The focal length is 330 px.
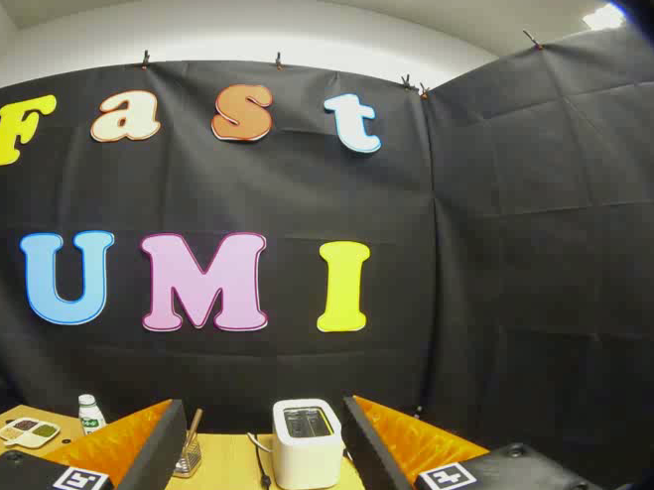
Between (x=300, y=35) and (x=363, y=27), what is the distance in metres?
0.42

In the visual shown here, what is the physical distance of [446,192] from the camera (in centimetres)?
116.4

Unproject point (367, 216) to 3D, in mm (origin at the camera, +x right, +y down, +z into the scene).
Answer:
(141, -109, 1087)

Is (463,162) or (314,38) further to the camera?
(314,38)

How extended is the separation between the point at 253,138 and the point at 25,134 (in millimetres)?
847

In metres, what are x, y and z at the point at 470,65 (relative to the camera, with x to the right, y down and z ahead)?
(0.978, -1.266, 1.581)

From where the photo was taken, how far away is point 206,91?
1.00 m

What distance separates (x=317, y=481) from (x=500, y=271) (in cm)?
84.0

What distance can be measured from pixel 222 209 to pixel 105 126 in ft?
1.85

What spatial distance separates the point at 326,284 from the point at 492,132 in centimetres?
86.8

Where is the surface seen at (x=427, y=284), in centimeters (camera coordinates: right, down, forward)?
(36.9, 15.5, 112.0)

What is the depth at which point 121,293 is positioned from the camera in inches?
31.55

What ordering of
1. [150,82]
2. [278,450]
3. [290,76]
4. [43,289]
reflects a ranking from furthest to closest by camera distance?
[290,76] → [150,82] → [43,289] → [278,450]

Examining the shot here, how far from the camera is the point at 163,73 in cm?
95.3

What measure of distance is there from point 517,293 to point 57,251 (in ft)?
4.70

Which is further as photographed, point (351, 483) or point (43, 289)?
point (43, 289)

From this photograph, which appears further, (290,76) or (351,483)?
(290,76)

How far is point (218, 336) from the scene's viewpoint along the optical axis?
0.87 meters

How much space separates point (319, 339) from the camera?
37.68 inches

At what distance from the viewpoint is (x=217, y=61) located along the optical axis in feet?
3.48

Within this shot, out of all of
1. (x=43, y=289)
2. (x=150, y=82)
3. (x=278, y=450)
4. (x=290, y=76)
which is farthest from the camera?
(x=290, y=76)

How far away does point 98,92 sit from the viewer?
0.83m

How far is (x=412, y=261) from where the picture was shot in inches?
43.77
